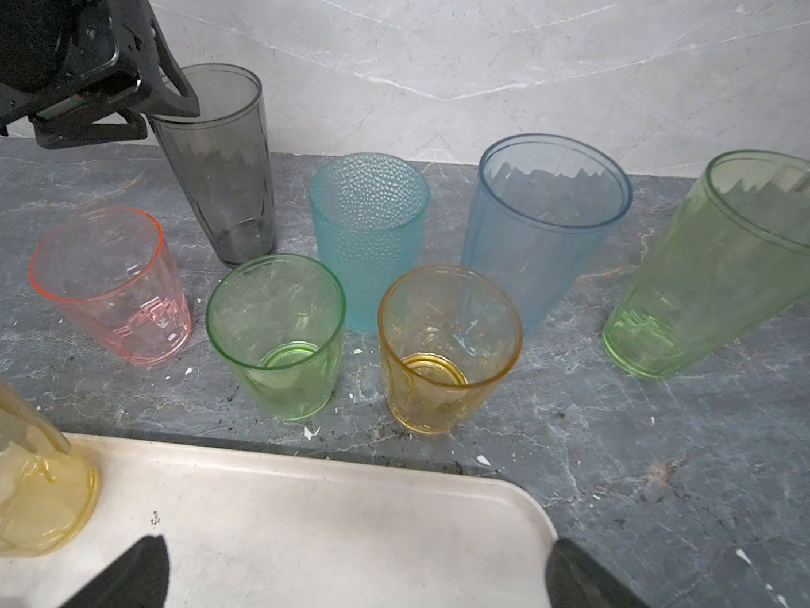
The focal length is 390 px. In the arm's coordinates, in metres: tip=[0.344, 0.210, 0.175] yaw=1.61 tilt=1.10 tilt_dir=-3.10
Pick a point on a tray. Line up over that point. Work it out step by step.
Tray: pixel (340, 569)
Going straight down, the gripper lands at: (362, 606)
Error right in the picture ≈ -0.013 m
Error up in the picture ≈ 0.018 m
Picture right, in the arm's axes = (cos(yaw), sin(yaw)) = (cos(1.61), sin(1.61)) = (-0.039, 0.999)
Picture up, in the arm's axes = (-sin(yaw), cos(yaw)) = (-0.999, -0.039)
Move = error right · picture right + error up · picture up = -0.013 · (-0.039, 0.999) + 0.018 · (-0.999, -0.039) = (-0.017, -0.014) m
Target = tip + move = (0.344, 0.210) + (-0.017, -0.014) = (0.327, 0.196) m
Distance to move = √((-0.017)² + (-0.014)²) = 0.022 m
Lined up already (within 0.02 m)? 0.022 ≥ 0.02, so no
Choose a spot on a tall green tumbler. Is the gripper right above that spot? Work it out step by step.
Tall green tumbler: pixel (761, 238)
Going straight down, the gripper lands at: (362, 606)
Error right in the picture ≈ 0.203 m
Error up in the picture ≈ 0.139 m
Picture right, in the arm's axes = (cos(yaw), sin(yaw)) = (cos(1.61), sin(1.61)) = (-0.039, 0.999)
Picture up, in the arm's axes = (-sin(yaw), cos(yaw)) = (-0.999, -0.039)
Move = error right · picture right + error up · picture up = 0.203 · (-0.039, 0.999) + 0.139 · (-0.999, -0.039) = (-0.147, 0.197) m
Target = tip + move = (0.344, 0.210) + (-0.147, 0.197) = (0.197, 0.407) m
Distance to move = √((-0.147)² + 0.197²) = 0.246 m
Lined up (within 0.02 m)? 0.246 ≥ 0.02, so no
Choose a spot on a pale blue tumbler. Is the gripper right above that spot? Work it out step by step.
Pale blue tumbler: pixel (370, 195)
Going straight down, the gripper lands at: (362, 606)
Error right in the picture ≈ 0.005 m
Error up in the picture ≈ 0.229 m
Picture right, in the arm's axes = (cos(yaw), sin(yaw)) = (cos(1.61), sin(1.61)) = (-0.039, 0.999)
Picture up, in the arm's axes = (-sin(yaw), cos(yaw)) = (-0.999, -0.039)
Move = error right · picture right + error up · picture up = 0.005 · (-0.039, 0.999) + 0.229 · (-0.999, -0.039) = (-0.229, -0.004) m
Target = tip + move = (0.344, 0.210) + (-0.229, -0.004) = (0.115, 0.206) m
Distance to move = √((-0.229)² + (-0.004)²) = 0.229 m
Lined up (within 0.02 m)? 0.229 ≥ 0.02, so no
